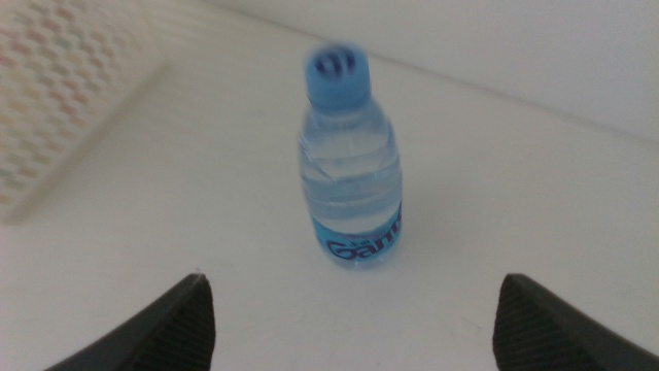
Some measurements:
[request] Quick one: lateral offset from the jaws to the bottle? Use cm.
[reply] Right 0.7 cm
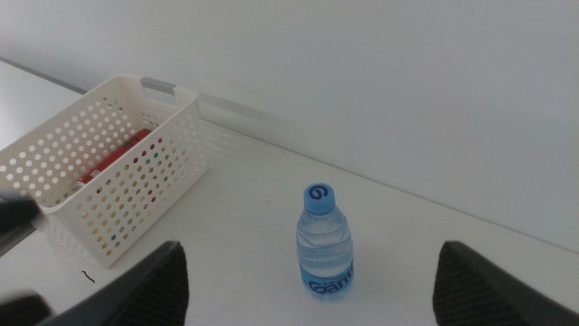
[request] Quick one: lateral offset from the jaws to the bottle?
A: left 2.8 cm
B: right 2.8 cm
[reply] B
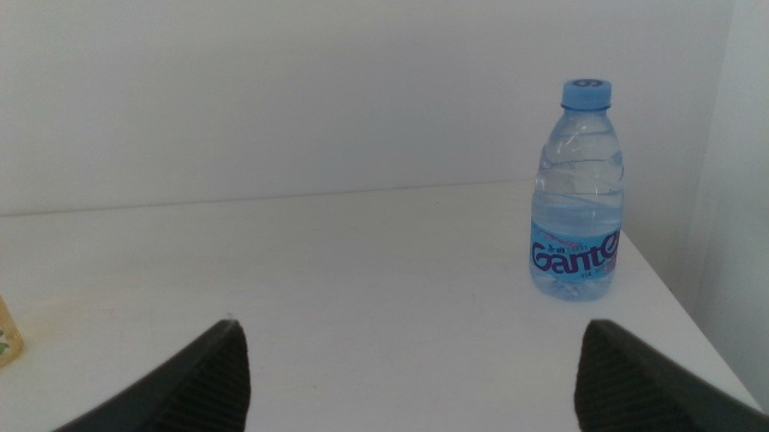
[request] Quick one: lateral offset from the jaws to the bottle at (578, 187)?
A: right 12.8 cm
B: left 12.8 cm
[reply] A
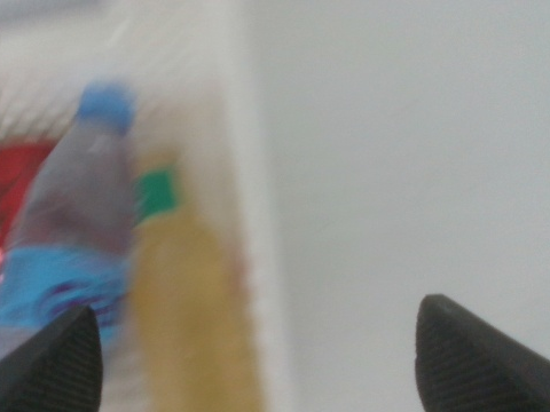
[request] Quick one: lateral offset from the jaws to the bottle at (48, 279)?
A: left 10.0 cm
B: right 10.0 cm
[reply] A
